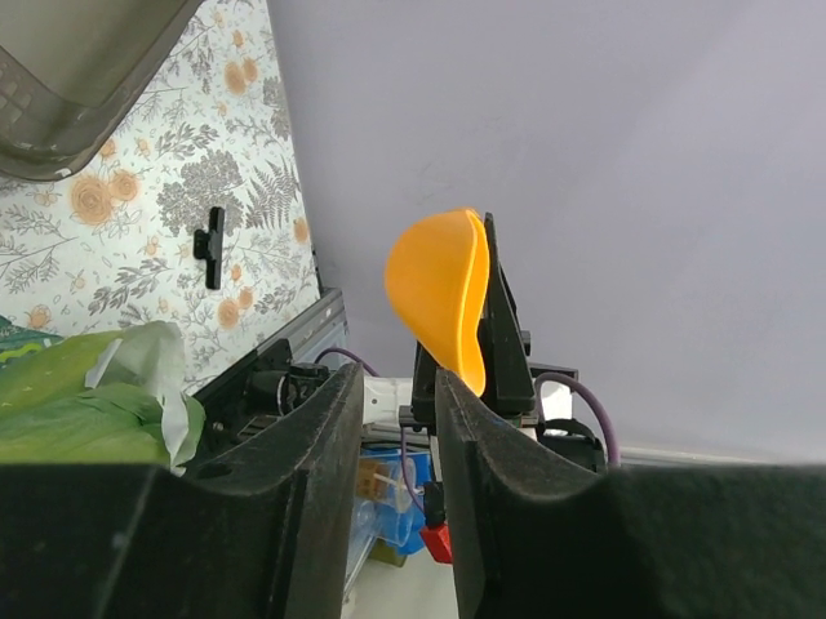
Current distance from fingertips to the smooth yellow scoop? about 0.073 metres
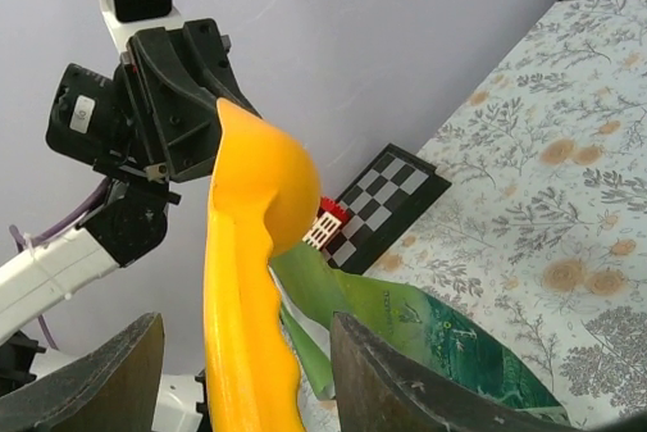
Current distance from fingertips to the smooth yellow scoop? about 0.048 metres
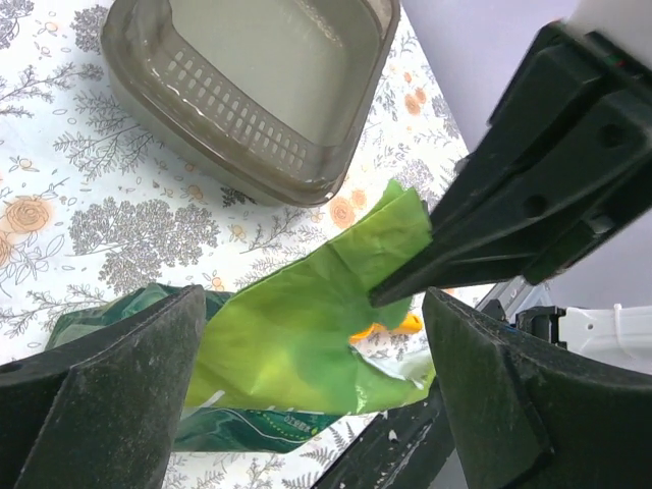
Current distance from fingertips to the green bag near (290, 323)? about 0.043 metres
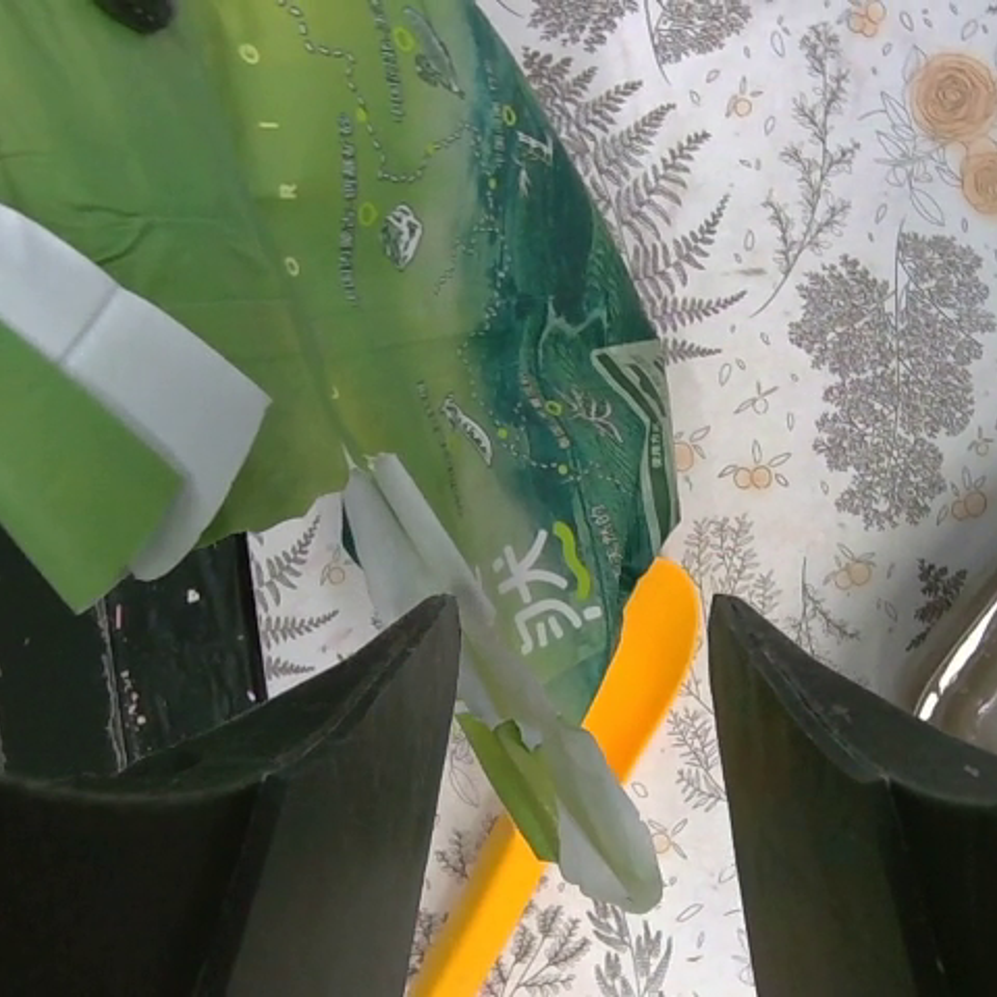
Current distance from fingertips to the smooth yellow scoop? about 0.192 metres
